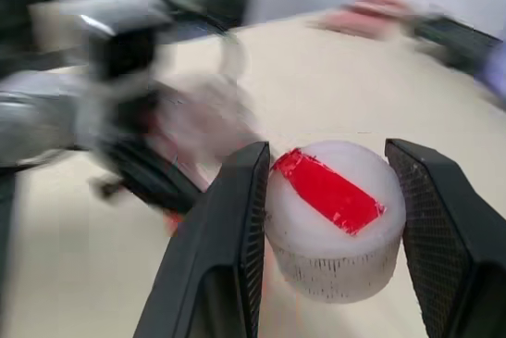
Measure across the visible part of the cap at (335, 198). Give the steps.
Physical size ~ 3.9 cm
Endpoints: (335, 141), (335, 302)
Size in the image = 302 - 141 = 161 px
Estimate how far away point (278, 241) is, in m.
0.083
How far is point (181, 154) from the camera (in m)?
0.178
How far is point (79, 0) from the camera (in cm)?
19.3
